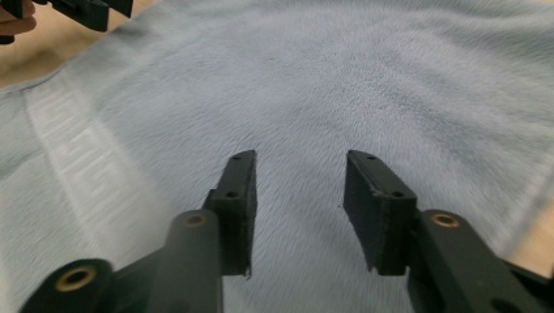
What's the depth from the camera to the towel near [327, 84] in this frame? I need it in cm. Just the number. 22.1
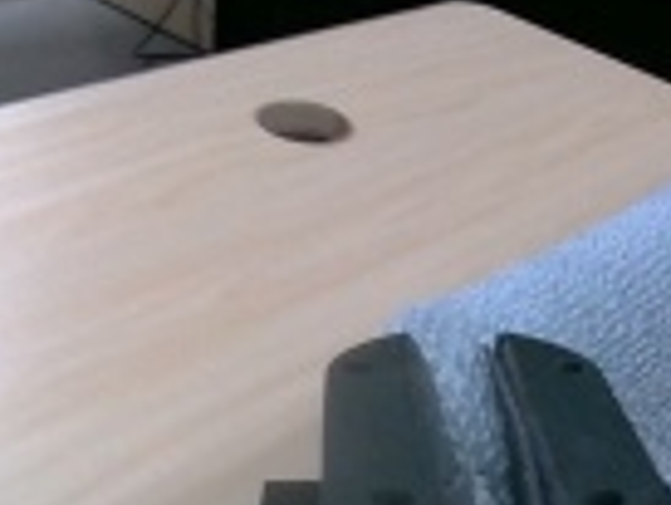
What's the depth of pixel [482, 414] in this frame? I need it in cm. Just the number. 10.6
